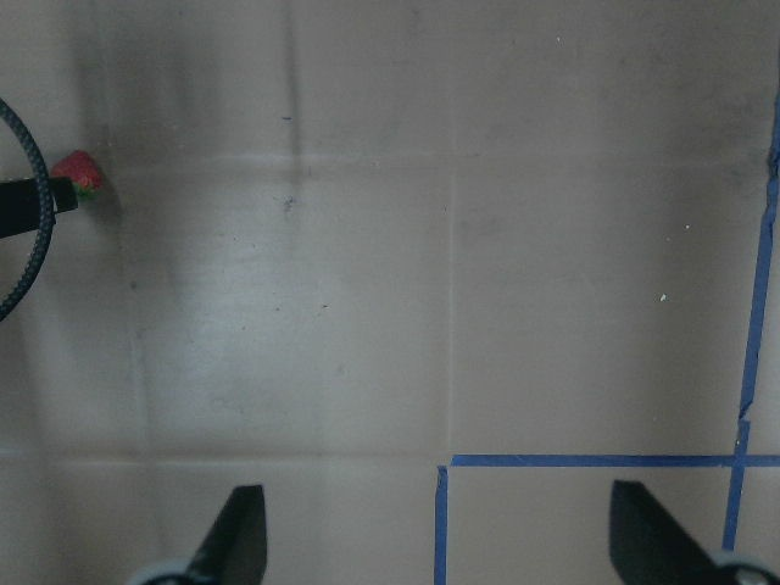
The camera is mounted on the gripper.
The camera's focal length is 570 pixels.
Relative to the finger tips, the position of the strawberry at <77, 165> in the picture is higher.
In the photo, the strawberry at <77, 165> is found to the left of the gripper.
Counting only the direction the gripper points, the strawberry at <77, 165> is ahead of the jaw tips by 26.4 cm.
